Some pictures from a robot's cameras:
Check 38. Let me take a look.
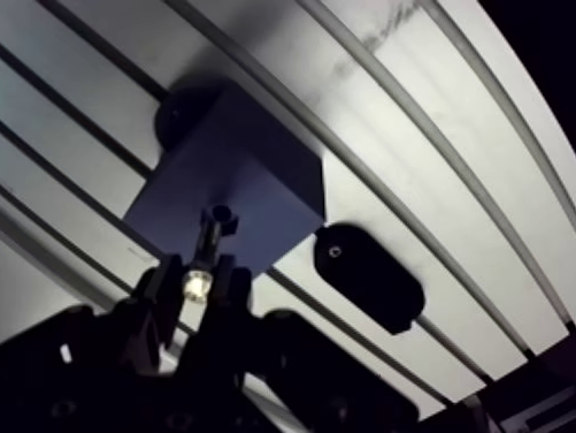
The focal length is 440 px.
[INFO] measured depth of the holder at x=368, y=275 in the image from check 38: 0.301 metres.
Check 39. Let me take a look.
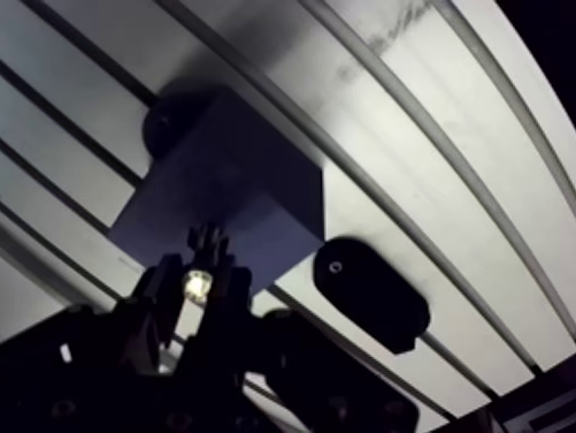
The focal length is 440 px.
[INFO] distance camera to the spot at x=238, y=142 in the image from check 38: 0.195 metres.
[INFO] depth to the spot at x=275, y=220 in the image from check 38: 0.213 metres.
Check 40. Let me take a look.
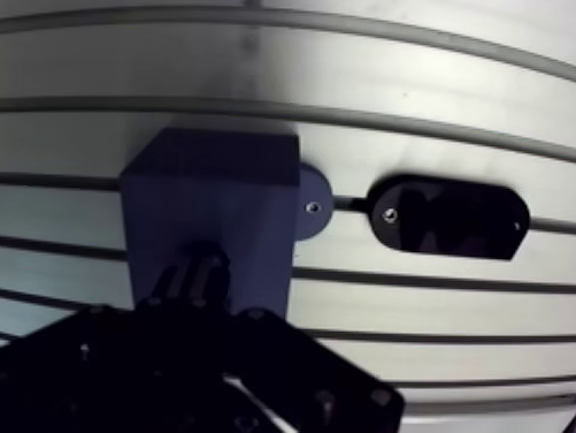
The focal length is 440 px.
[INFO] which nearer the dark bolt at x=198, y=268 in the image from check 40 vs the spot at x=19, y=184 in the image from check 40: The dark bolt at x=198, y=268 in the image from check 40.
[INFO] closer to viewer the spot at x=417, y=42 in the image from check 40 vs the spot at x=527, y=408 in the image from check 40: The spot at x=417, y=42 in the image from check 40.
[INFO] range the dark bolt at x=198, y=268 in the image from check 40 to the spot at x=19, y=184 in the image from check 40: 0.171 metres.
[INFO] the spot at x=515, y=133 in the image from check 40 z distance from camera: 0.228 metres.
